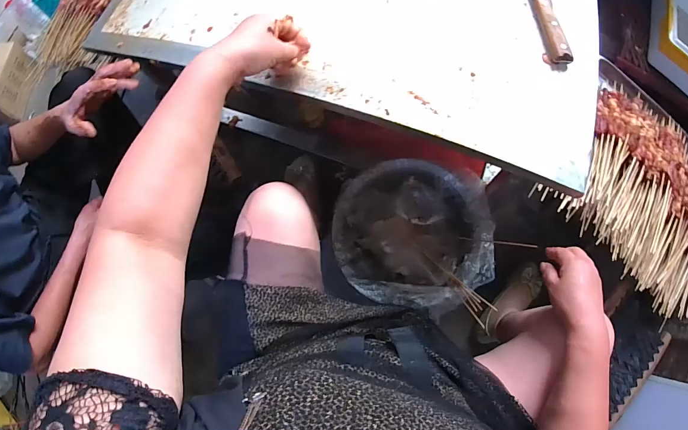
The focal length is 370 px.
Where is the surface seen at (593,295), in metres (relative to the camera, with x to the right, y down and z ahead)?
(0.309, 0.104, 0.371)

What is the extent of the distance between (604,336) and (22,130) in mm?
988

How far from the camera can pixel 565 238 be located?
869 millimetres

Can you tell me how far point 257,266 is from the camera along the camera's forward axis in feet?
1.509

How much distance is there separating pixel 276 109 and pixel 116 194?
813 millimetres

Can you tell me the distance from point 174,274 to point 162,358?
93 mm

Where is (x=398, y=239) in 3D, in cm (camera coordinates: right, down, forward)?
(10.7, 5.0, 72.3)

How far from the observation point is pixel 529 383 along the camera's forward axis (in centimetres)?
40.8

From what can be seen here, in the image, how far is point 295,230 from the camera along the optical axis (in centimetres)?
48.2

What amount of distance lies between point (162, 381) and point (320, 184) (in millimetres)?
766

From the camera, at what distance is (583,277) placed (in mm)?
385

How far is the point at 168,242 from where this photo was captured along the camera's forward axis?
293mm

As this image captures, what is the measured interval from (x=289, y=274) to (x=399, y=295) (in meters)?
0.232

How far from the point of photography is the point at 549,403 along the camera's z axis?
0.363 metres

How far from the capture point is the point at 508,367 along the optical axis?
17.43 inches

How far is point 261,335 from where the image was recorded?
0.453m

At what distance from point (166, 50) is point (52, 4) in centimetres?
134.0

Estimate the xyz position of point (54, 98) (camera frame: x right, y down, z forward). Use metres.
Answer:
(-0.583, -0.226, 0.539)
